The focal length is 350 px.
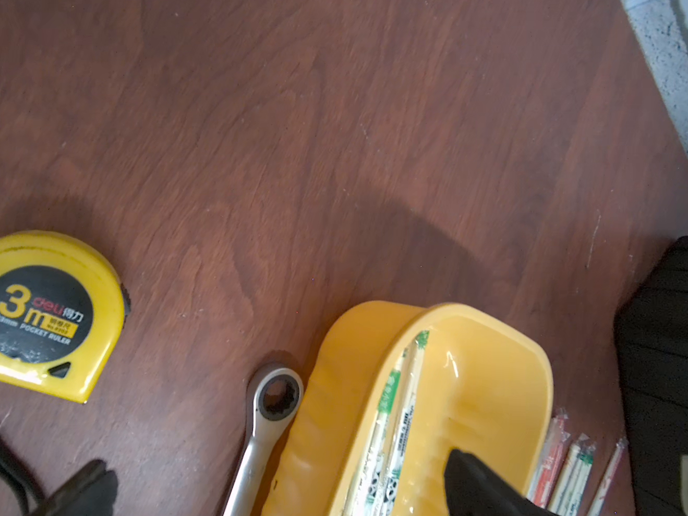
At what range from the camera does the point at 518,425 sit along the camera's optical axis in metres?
0.246

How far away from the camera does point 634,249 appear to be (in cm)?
47.1

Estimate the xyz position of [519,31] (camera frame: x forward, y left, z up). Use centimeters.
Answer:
(29.9, -13.2, 16.4)

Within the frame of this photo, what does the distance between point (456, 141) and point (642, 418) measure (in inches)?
17.35

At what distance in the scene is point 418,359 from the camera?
249mm

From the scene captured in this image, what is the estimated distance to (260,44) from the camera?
0.176m

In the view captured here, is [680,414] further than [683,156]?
No

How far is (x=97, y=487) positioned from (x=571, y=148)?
1.375ft

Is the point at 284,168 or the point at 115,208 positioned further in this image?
the point at 284,168

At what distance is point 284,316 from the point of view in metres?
0.201

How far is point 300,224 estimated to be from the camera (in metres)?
0.202

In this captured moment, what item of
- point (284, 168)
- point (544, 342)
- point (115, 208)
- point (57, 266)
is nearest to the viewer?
point (57, 266)

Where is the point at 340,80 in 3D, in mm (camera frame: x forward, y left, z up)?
(207, 3, 96)

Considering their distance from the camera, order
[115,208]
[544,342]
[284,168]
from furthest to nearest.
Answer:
[544,342]
[284,168]
[115,208]

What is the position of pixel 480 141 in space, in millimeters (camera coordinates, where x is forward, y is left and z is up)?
(287, -100, 82)

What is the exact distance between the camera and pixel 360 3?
0.687 ft

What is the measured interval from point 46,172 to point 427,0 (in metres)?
0.240

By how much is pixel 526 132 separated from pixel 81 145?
1.063 feet

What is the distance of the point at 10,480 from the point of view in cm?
12.5

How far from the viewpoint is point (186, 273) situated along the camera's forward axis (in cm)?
16.5

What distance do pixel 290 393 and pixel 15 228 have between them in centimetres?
15.5

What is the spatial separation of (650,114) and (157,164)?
52.0cm

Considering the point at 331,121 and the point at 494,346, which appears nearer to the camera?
the point at 331,121
